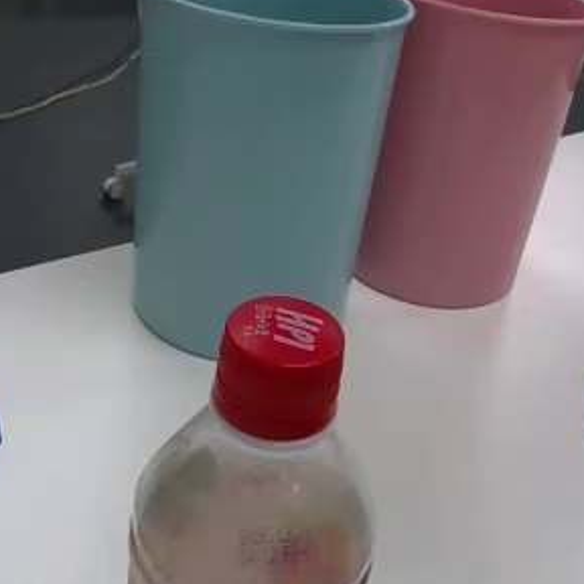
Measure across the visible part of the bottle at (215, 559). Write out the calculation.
Real size: about 6.2 cm
Opposite edges: (130, 553), (369, 570)
Size in the image = sqrt((369 - 130)^2 + (570 - 553)^2) = 240 px
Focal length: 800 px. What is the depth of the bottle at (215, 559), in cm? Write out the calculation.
Distance = focal length * real size / size in the image = 800 * 6.2 / 240 = 20.7 cm
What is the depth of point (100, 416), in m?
0.44
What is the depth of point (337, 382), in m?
0.19
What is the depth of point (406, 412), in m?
0.48
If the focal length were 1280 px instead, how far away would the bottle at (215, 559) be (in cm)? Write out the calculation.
Distance = focal length * real size / size in the image = 1280 * 6.2 / 240 = 33.1 cm
